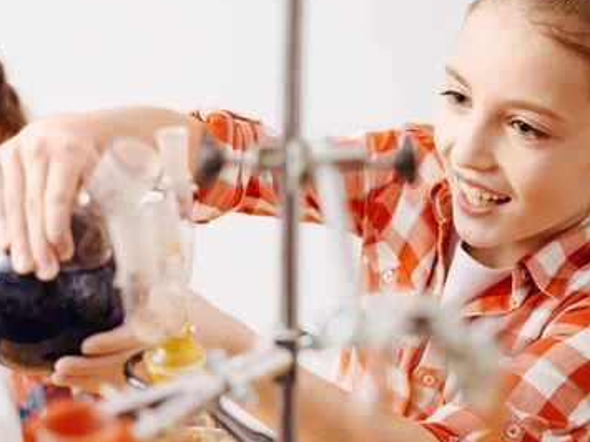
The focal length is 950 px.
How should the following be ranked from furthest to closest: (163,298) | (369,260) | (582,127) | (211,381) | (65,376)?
(369,260) → (582,127) → (65,376) → (163,298) → (211,381)

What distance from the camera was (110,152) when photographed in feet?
1.40

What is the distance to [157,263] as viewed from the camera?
417 mm

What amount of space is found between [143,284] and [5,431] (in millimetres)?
765

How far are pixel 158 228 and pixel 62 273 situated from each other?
0.10 meters

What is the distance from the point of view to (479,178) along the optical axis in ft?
2.70

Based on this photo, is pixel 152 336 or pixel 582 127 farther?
pixel 582 127

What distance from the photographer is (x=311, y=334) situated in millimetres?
368

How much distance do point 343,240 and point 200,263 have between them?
1.64 metres

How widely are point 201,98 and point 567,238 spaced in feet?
3.56

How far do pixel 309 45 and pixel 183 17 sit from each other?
0.27m

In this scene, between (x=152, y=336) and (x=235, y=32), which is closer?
(x=152, y=336)

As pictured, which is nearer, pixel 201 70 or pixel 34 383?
pixel 34 383

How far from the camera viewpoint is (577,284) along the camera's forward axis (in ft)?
2.92

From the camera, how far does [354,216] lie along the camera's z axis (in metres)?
1.02

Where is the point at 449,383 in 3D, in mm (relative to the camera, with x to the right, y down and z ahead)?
(139, 146, 870)

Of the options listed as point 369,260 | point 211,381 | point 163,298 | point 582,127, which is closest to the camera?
point 211,381

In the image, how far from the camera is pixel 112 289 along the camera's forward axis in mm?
484

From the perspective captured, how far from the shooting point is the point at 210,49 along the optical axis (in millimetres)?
1849

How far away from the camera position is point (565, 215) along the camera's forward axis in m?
0.87

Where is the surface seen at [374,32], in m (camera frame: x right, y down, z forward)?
(0.14, -0.34, 1.73)

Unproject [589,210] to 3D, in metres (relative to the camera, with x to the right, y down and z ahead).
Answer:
(0.28, -0.01, 0.93)

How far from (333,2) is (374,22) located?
0.09 metres
